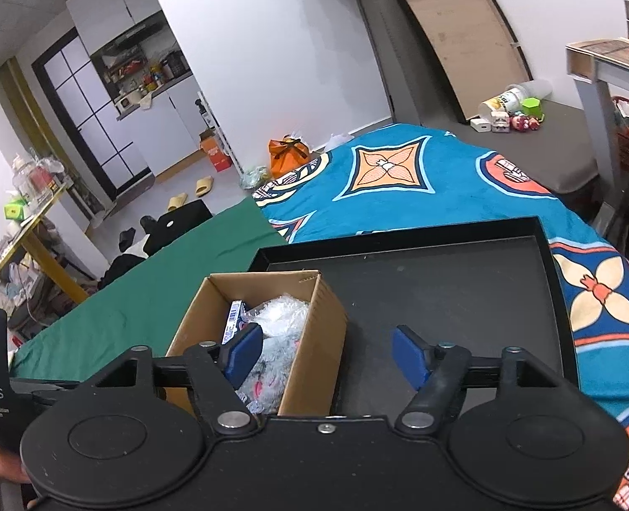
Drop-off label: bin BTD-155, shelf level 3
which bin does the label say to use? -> Bin BTD-155
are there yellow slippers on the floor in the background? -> Yes, a pair of yellow slippers is on the floor.
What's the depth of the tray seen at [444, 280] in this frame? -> 0.336 m
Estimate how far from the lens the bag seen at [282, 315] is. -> 0.301 m
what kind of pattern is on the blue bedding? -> It has large flower-like motifs in orange, cream and red.
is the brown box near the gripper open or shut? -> It's open at the top.
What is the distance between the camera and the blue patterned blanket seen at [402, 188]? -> 0.494 m
